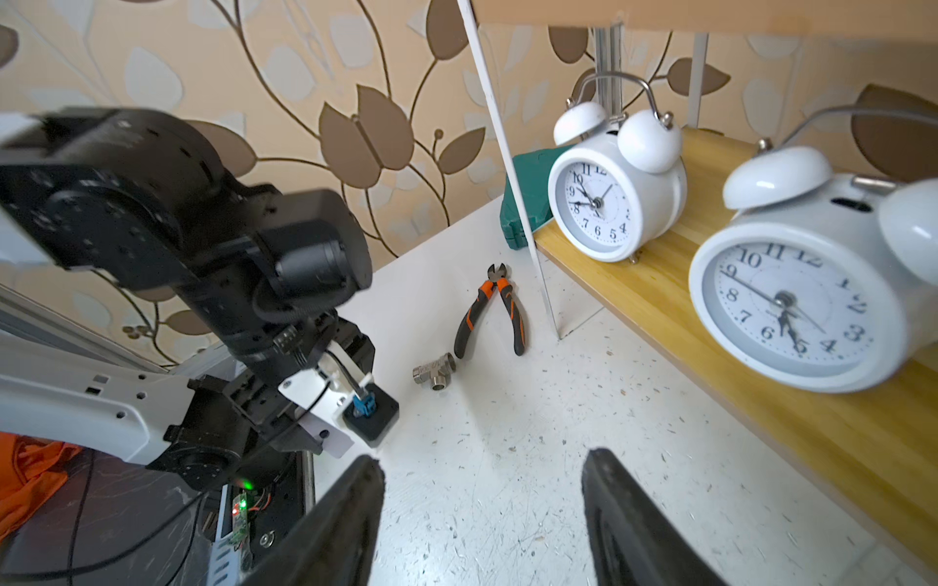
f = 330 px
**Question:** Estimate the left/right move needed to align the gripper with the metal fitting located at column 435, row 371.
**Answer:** 5.6 cm left, approximately.

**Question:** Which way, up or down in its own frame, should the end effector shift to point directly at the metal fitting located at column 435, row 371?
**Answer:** It's down in the gripper's frame.

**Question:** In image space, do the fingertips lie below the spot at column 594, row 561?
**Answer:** No.

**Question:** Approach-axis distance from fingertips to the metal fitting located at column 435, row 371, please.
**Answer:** Around 26.5 cm to go.

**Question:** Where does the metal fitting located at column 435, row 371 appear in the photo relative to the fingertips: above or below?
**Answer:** The metal fitting located at column 435, row 371 appears above the fingertips in the photo.

